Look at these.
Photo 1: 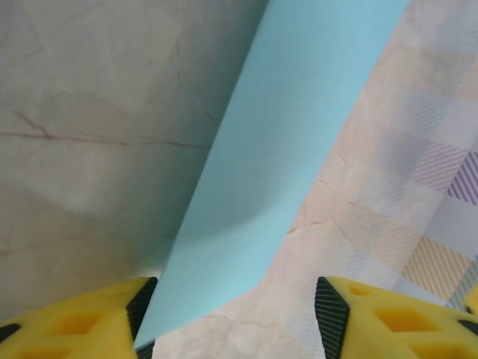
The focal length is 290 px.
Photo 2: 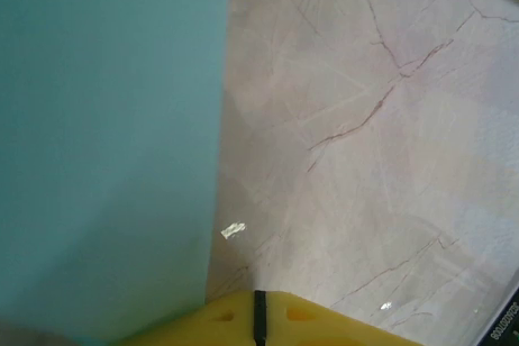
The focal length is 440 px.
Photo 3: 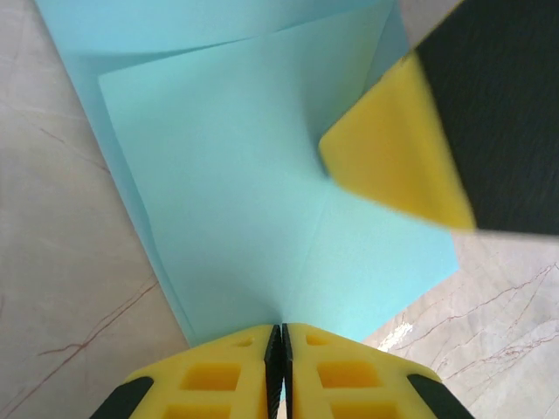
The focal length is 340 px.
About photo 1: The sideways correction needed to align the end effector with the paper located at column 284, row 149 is 1.9 cm to the right.
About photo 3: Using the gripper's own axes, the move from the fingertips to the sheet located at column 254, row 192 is 0.6 cm to the left, 3.9 cm up and 1.2 cm forward.
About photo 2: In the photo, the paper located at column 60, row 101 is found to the left of the gripper.
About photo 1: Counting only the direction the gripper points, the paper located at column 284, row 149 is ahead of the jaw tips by 4.2 cm.
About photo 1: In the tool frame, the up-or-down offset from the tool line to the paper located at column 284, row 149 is 3.2 cm up.
